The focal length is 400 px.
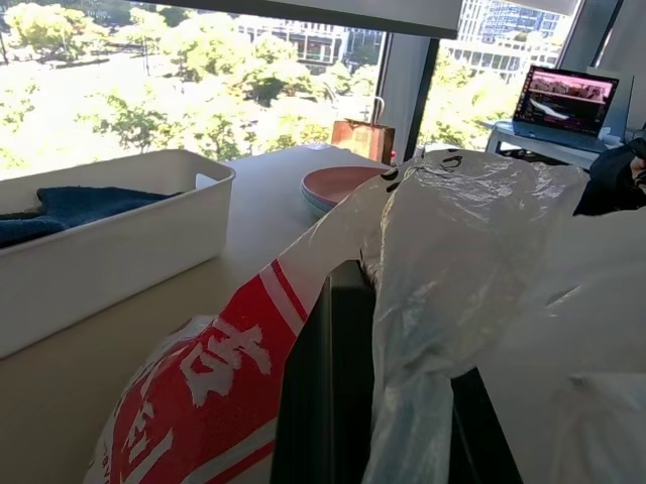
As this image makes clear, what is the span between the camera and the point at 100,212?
35.6 cm

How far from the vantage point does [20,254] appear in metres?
0.25

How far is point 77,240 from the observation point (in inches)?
10.90

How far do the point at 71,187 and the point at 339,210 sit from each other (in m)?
0.34

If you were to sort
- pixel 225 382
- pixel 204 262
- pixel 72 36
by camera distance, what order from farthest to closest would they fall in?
pixel 72 36 → pixel 204 262 → pixel 225 382

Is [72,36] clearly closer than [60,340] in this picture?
No

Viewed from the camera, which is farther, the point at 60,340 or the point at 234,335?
the point at 60,340

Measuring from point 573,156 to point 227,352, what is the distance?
1450 mm

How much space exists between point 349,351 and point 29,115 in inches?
34.53

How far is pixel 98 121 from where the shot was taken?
0.84 m

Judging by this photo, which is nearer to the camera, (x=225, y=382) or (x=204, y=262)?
(x=225, y=382)

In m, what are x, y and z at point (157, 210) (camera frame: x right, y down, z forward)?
(-0.134, -0.027, 0.323)

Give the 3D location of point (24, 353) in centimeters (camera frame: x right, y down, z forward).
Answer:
(-21.3, 7.9, 28.0)

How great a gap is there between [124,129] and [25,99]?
0.735 ft

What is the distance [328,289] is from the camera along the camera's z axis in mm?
72

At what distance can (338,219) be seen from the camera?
12.3cm

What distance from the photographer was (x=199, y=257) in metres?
0.39

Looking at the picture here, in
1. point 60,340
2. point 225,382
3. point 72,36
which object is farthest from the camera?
point 72,36

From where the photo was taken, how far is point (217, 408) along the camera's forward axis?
0.350 feet

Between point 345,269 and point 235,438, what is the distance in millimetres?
56

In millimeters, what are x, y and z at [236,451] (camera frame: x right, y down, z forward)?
(-22, 54, 101)

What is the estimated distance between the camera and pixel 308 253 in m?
0.12

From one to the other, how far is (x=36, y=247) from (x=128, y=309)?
94mm
